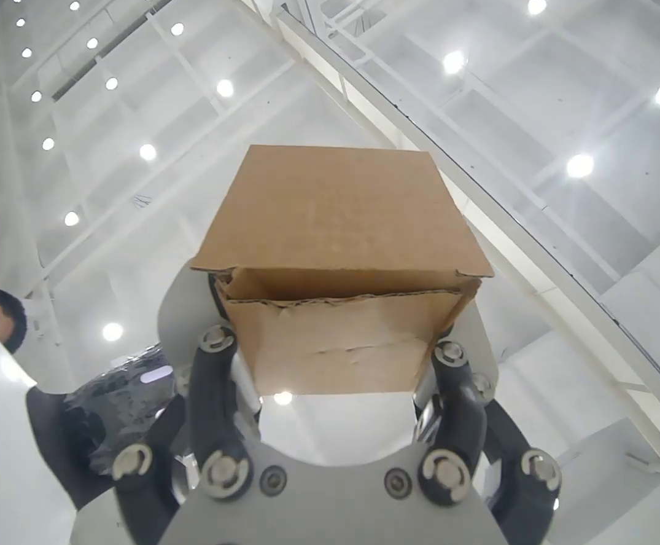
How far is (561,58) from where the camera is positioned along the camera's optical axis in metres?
5.556

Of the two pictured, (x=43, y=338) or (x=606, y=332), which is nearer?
(x=606, y=332)

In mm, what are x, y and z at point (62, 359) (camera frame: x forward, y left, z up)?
(7579, 7226, -2346)

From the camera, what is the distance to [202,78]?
8734mm

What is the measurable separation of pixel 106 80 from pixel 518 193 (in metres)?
12.607

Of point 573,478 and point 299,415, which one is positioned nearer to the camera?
point 573,478

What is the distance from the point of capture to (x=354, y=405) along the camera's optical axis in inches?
261.36

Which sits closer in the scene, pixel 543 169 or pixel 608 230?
pixel 608 230

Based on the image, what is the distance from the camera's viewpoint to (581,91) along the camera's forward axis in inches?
209.14

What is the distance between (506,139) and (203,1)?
33.600 feet

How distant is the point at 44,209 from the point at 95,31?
6.567 meters

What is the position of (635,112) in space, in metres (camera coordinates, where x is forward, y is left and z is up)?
(4.886, -5.706, 3.003)

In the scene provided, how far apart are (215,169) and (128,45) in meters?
5.866

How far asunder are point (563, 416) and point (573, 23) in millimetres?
7963

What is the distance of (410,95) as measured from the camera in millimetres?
6742

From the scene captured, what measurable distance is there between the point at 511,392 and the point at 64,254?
1191.4cm

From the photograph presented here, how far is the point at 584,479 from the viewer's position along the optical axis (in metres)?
4.527

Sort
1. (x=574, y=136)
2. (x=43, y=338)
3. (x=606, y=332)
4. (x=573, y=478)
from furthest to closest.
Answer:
(x=43, y=338) → (x=574, y=136) → (x=573, y=478) → (x=606, y=332)

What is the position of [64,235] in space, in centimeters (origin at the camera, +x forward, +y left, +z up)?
(847.1, 793.0, 110.0)

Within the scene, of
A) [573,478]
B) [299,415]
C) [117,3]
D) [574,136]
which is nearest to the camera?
[573,478]

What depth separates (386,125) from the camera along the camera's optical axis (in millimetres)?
6438

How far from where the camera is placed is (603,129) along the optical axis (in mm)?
5042

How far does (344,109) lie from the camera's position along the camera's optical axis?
7.335m
